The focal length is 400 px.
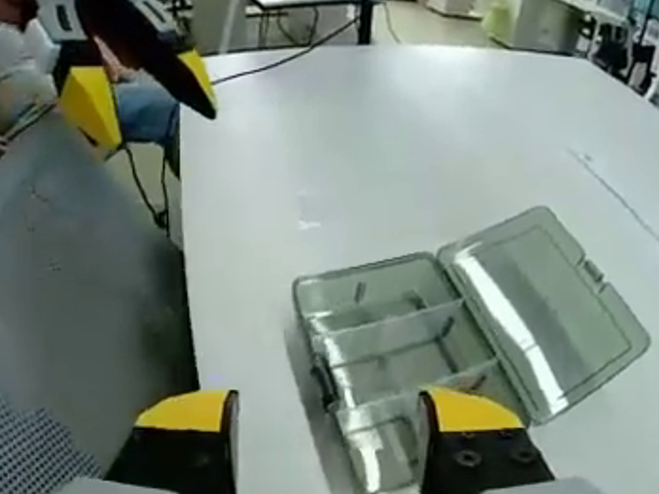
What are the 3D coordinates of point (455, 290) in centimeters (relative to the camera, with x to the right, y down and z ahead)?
(9.6, 3.4, 29.5)

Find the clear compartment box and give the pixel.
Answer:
[464, 337]

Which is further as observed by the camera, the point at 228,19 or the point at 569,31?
the point at 569,31

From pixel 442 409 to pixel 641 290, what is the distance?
1.372 feet

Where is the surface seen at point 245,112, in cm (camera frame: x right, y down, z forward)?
(-12.3, -19.6, 55.2)

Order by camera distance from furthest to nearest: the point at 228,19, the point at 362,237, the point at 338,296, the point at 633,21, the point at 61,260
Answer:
the point at 633,21 > the point at 228,19 > the point at 362,237 > the point at 338,296 > the point at 61,260

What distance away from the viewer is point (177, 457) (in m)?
0.073

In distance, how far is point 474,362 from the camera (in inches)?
10.61

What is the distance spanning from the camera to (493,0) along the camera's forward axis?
3.316 meters

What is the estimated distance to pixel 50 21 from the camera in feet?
0.500

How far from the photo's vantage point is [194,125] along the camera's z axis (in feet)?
1.707

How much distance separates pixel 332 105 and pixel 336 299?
0.376 metres

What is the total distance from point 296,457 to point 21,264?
0.220 metres

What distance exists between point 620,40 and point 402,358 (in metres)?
4.462

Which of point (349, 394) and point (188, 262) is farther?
point (188, 262)

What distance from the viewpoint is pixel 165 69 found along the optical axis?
22.8 cm

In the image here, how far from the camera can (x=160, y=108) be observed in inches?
37.86

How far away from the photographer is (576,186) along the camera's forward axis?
0.485 metres
